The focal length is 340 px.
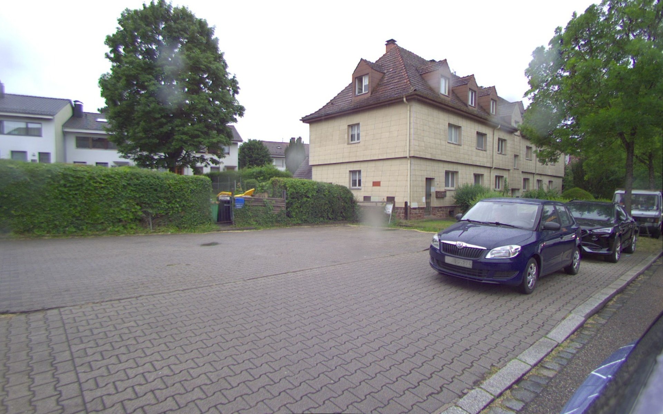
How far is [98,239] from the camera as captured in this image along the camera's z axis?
379 inches

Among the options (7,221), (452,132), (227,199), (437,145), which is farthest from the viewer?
(452,132)

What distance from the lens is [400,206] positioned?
1806 centimetres

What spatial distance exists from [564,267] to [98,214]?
1237 centimetres

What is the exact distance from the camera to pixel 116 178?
1100 centimetres

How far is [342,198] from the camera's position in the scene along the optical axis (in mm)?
17817

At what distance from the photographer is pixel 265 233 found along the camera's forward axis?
1231 centimetres

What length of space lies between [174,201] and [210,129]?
72.0 feet

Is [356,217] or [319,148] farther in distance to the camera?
[319,148]

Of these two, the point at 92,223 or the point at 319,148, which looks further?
the point at 319,148

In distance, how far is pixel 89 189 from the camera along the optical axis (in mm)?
10492

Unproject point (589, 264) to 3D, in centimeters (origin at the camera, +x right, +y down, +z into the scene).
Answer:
(605, 138, 791)

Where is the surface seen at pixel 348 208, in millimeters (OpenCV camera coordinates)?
(1111, 270, 18013)

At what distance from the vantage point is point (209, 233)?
11.9 metres

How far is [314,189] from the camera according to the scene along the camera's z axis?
654 inches

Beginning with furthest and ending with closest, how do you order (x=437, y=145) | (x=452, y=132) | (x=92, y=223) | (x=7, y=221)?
1. (x=452, y=132)
2. (x=437, y=145)
3. (x=92, y=223)
4. (x=7, y=221)

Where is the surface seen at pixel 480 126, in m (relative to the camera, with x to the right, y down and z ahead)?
(9.94, -4.75, 22.18)

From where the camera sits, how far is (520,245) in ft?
16.7

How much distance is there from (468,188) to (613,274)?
12.0 meters

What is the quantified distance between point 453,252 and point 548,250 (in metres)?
1.59

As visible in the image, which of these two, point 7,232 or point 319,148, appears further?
point 319,148

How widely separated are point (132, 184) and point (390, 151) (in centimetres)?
1217

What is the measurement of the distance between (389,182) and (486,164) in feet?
29.5
